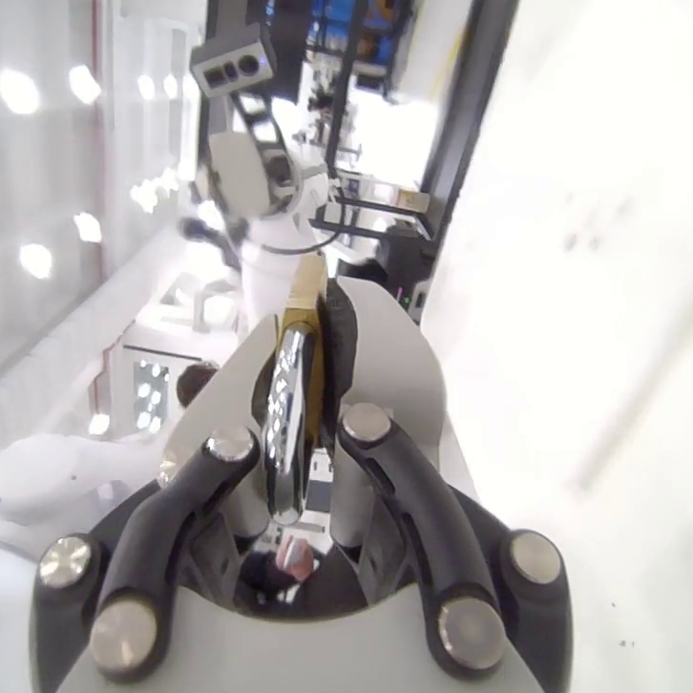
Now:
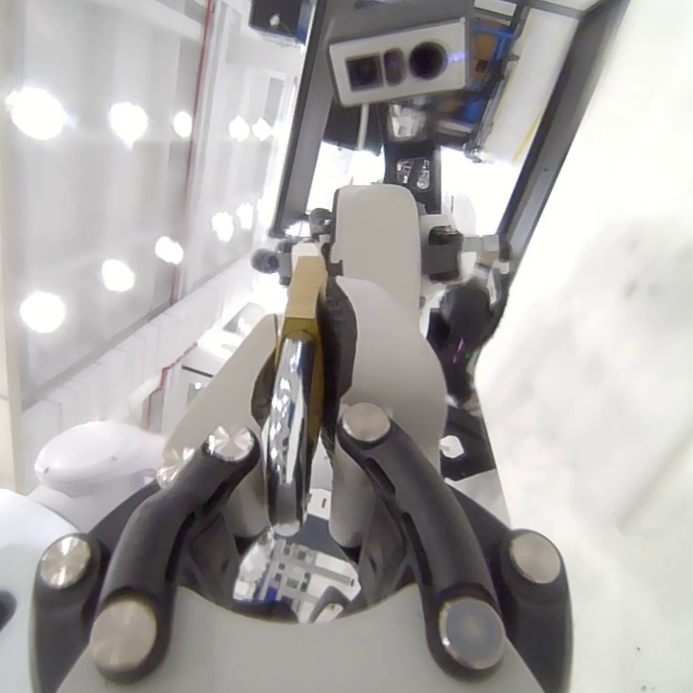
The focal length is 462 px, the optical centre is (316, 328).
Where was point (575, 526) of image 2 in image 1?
[537, 484]
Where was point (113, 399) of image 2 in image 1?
[54, 390]
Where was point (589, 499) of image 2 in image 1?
[549, 457]
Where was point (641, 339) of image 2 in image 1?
[587, 294]
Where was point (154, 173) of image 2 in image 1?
[61, 145]
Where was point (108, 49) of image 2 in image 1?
out of view
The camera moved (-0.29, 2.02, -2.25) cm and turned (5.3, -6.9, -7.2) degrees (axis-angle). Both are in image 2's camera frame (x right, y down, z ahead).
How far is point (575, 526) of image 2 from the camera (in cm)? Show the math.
Same point in image 1: (537, 484)
Lens distortion: small
With the camera's turn undone = (537, 484) rotated by (-5.3, 6.9, 7.2) degrees = (594, 580)
Parallax in y = 580 - 526 = 54 px
Pixels from centre = 580 - 328 = 252 px
Depth = (focal length * move down - pixels from centre * move ahead) / parallax = (462 * 2.02 - 252 * (-2.25)) / 54 = (933.24 - (-567)) / 54 = 1500.24 / 54 = 27.8 cm
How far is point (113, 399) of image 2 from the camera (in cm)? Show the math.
Same point in image 1: (54, 390)
Lens distortion: small
With the camera's turn undone = (54, 390) rotated by (-5.3, 6.9, 7.2) degrees = (112, 400)
Parallax in x = 112 - 113 = -1 px, too small to triangulate
Depth ≈ 519.7 cm
